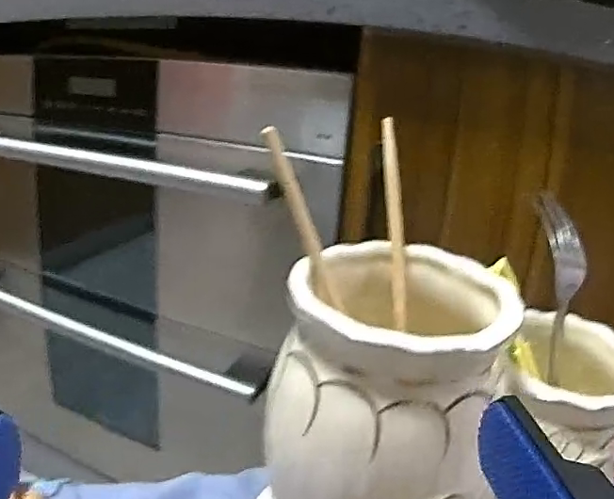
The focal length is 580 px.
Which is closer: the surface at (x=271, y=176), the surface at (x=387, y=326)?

It's the surface at (x=387, y=326).

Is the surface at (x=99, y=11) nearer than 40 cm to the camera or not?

Nope.

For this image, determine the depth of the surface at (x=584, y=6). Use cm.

Maybe 36.7 cm.

